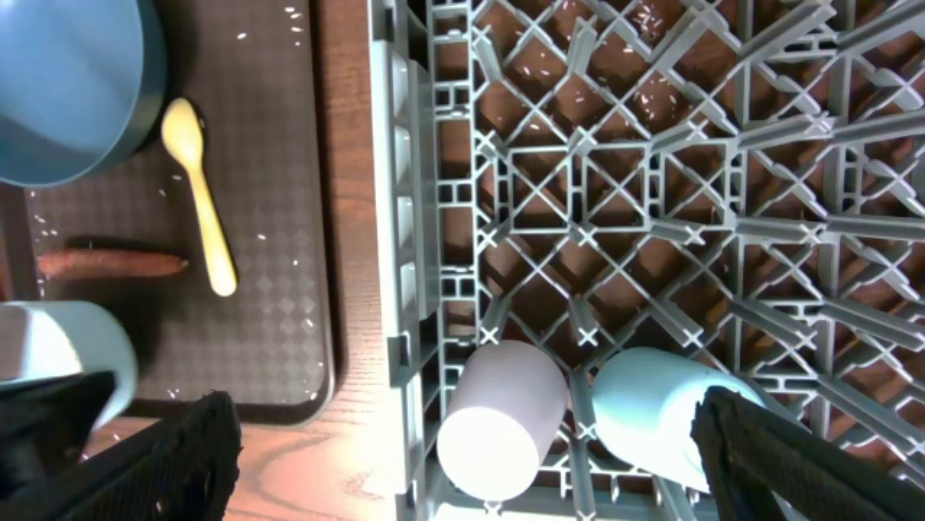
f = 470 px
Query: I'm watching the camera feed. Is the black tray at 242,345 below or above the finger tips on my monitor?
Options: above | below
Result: above
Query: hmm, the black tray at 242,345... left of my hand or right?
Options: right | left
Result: left
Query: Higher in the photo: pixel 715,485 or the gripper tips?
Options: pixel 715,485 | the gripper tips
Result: the gripper tips
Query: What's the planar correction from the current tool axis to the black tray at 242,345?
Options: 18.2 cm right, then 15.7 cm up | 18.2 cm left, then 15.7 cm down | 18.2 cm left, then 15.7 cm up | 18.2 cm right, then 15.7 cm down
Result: 18.2 cm left, then 15.7 cm down
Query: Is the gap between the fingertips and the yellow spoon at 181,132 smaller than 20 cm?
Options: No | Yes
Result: No
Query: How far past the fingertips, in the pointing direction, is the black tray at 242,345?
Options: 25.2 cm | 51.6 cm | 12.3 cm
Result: 25.2 cm
